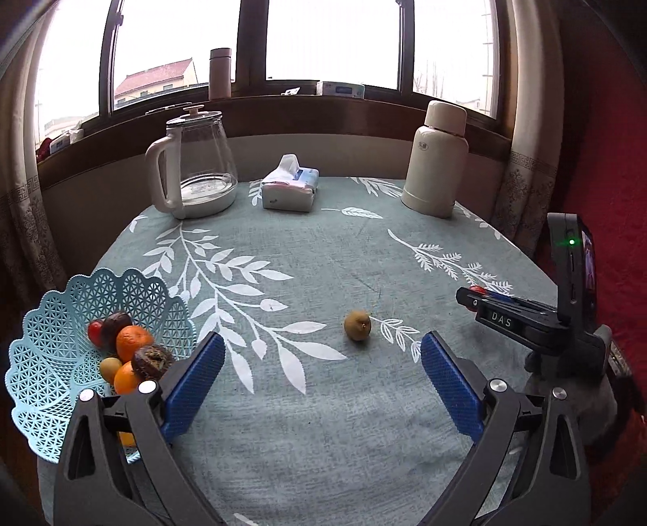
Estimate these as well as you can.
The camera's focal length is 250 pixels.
The true width of the small yellow-brown fruit is 3 centimetres.
In the comparison between the small yellow-brown fruit and the tissue pack, the closer to the camera is the small yellow-brown fruit.
From where the picture was taken, the cream thermos is about 43 centimetres away.
